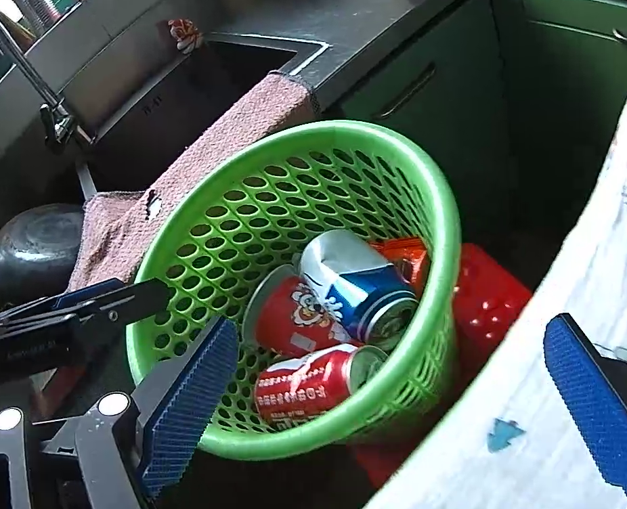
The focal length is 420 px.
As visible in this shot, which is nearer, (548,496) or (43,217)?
(548,496)

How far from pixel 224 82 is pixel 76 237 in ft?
1.376

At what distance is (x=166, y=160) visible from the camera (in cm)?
78.4

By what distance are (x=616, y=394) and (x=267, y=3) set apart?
0.846 m

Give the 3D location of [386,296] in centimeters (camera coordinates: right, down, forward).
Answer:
(5.5, 3.3, 31.4)

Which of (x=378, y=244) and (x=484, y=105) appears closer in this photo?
(x=378, y=244)

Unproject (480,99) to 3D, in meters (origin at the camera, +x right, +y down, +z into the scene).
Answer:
(0.280, -0.263, 0.633)

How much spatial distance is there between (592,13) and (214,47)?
0.668 m

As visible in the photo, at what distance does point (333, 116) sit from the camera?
476 millimetres

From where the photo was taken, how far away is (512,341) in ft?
0.643

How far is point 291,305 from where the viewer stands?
0.367 metres

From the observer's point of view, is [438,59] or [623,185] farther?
[438,59]

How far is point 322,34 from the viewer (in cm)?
51.9

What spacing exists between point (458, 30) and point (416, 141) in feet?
0.607

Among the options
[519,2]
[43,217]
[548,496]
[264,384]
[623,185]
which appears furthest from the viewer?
[43,217]

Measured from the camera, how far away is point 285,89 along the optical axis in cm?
46.1

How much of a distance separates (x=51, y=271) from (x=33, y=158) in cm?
31.4

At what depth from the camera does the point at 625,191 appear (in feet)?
0.648

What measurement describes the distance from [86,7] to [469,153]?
0.808 m

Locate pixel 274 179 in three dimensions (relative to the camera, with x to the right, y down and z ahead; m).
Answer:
(-0.037, -0.069, 0.386)

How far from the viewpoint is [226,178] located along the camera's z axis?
1.242 feet

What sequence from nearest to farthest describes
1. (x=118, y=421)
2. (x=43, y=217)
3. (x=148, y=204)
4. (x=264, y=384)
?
1. (x=118, y=421)
2. (x=264, y=384)
3. (x=148, y=204)
4. (x=43, y=217)

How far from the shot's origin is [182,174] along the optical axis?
45.5 centimetres
